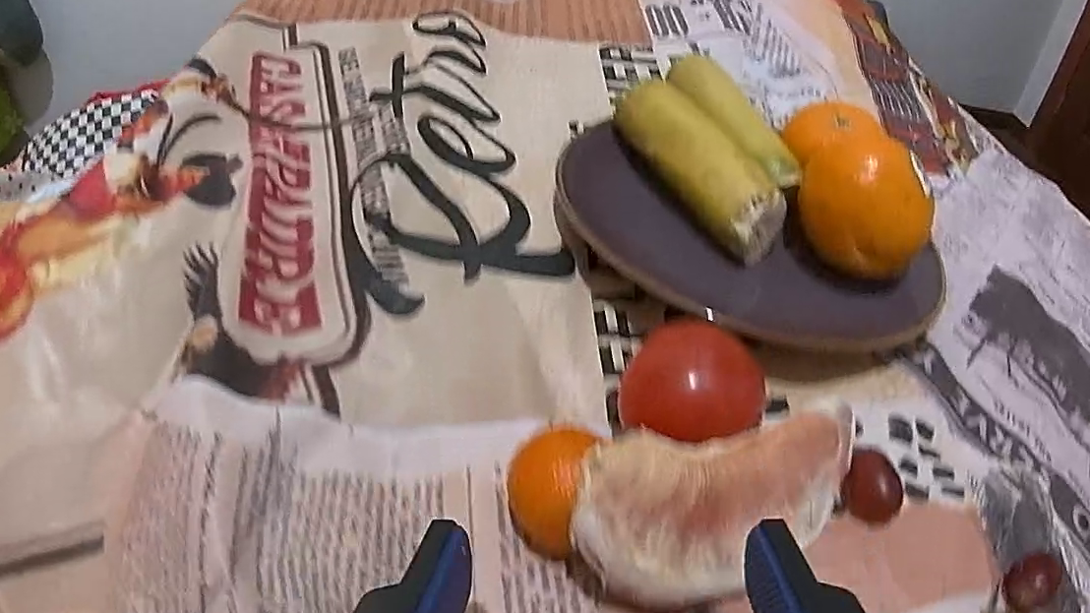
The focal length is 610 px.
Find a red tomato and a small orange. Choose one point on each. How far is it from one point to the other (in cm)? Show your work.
Red tomato: pixel (695, 386), depth ≈ 17.8 cm
Small orange: pixel (541, 479), depth ≈ 16.5 cm
Difference across the image ≈ 5.1 cm
Depth difference = 17.8 - 16.5 = 1.3 cm
Straight-line distance = sqrt(difference across the image^2 + depth difference^2) = sqrt(5.1^2 + 1.3^2) = 5.3 cm
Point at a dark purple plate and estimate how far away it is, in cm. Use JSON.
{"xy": [793, 301], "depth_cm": 25.4}
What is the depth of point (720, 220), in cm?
25.3
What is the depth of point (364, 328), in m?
0.22
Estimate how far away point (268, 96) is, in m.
0.30
